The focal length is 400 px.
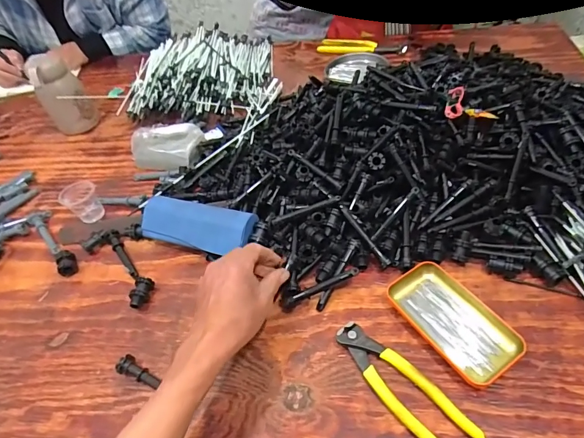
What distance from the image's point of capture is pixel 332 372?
42.6 cm

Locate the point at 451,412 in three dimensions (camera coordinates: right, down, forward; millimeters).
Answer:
(153, 185, 369)

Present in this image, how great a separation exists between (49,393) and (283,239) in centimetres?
31.5

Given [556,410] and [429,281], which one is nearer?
[556,410]

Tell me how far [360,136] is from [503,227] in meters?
0.236

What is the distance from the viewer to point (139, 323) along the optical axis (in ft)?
1.687

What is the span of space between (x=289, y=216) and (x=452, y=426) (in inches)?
11.90

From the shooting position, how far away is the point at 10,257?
0.637 meters

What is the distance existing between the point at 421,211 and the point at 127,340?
15.91 inches

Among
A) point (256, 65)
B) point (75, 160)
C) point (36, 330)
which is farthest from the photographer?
point (256, 65)

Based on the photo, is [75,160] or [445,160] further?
[75,160]

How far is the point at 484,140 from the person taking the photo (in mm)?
546

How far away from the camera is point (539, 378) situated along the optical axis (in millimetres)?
383

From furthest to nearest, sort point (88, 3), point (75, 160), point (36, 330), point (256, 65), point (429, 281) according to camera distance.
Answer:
1. point (88, 3)
2. point (256, 65)
3. point (75, 160)
4. point (36, 330)
5. point (429, 281)

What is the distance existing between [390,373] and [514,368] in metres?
0.128

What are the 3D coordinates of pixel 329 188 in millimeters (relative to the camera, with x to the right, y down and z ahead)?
(53, -42, 553)

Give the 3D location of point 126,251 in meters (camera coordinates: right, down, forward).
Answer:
(-0.235, 0.046, 0.598)

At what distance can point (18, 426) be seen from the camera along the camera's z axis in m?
0.456

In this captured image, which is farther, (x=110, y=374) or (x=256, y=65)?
(x=256, y=65)

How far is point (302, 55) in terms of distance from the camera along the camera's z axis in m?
0.982

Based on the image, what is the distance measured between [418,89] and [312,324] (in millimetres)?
397

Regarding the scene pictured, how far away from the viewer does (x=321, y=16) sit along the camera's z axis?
1457mm

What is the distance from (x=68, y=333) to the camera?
1.720ft
